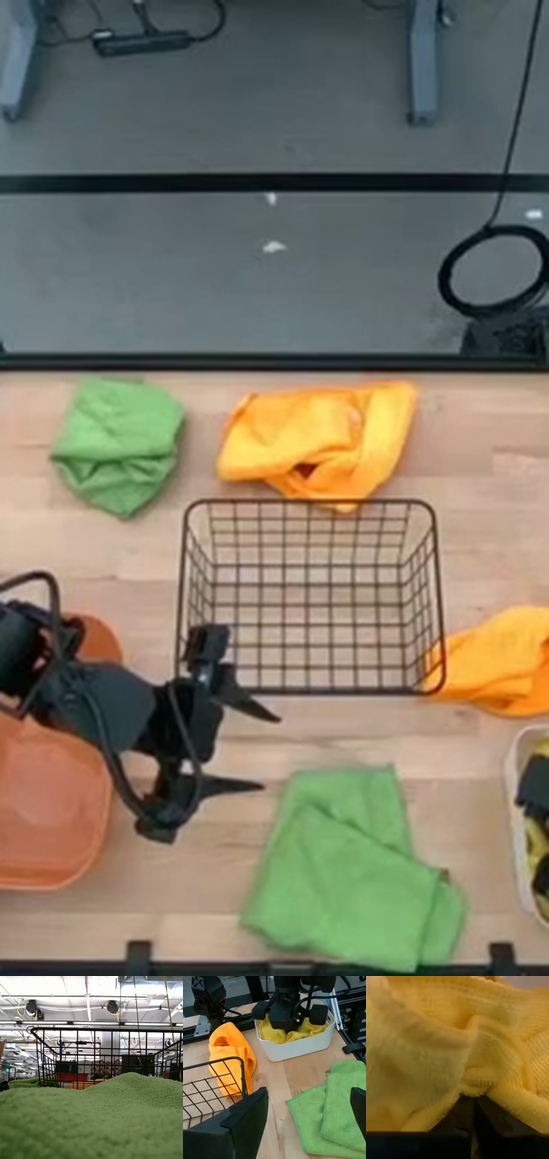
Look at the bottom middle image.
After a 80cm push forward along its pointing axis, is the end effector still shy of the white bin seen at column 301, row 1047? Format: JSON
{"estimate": false}
